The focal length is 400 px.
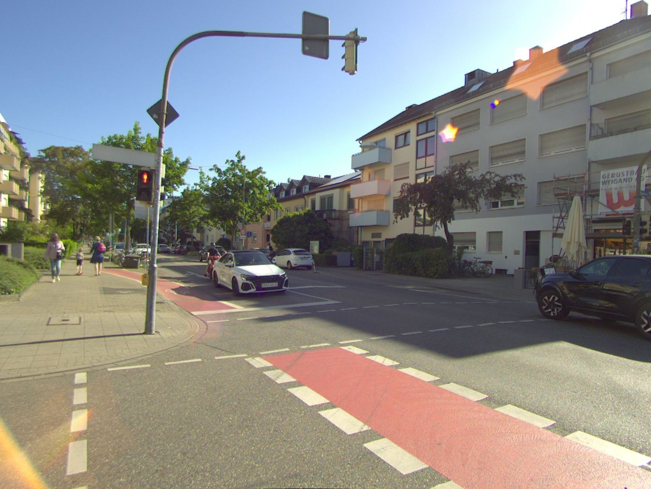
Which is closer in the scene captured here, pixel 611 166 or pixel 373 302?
pixel 373 302

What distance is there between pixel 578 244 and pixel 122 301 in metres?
19.2

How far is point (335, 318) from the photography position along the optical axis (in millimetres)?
8804

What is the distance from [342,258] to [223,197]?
15.9 metres

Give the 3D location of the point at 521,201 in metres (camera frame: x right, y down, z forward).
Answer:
(12.30, -2.60, 25.85)

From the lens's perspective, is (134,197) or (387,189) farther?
(387,189)

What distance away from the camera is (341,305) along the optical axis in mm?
10347

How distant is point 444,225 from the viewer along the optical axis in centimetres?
3102

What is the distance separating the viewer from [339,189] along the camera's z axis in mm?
43268

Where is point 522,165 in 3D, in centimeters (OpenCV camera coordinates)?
(1235, -476, 2587)

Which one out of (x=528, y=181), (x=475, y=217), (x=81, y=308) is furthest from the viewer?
(x=475, y=217)

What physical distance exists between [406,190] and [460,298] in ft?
33.5

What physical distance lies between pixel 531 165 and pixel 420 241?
806 centimetres

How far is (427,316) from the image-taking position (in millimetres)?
8975

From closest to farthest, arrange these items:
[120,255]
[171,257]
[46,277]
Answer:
[46,277] → [120,255] → [171,257]

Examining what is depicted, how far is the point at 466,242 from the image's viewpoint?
29.6 m

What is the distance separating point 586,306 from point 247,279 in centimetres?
910

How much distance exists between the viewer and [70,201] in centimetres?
5573

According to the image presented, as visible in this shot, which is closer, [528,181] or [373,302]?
[373,302]

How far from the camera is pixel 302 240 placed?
3747cm

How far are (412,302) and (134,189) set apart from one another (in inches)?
293

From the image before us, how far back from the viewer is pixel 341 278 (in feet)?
63.5

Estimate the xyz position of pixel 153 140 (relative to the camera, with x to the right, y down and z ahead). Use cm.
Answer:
(-308, -178, 706)
